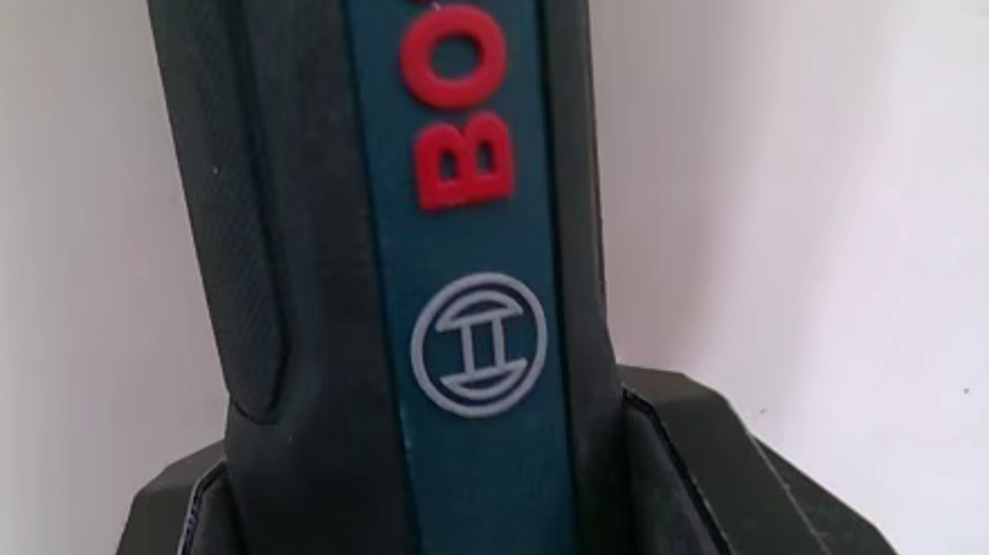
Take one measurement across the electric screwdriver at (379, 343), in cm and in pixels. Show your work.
Real size ≈ 3.2 cm
Opposite edges: (220, 356), (606, 325)
Apparent size = √((606 - 220)² + (356 - 325)²) = 387 px
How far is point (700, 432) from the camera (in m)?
0.075
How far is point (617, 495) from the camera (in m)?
0.080
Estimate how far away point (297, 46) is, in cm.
6.2
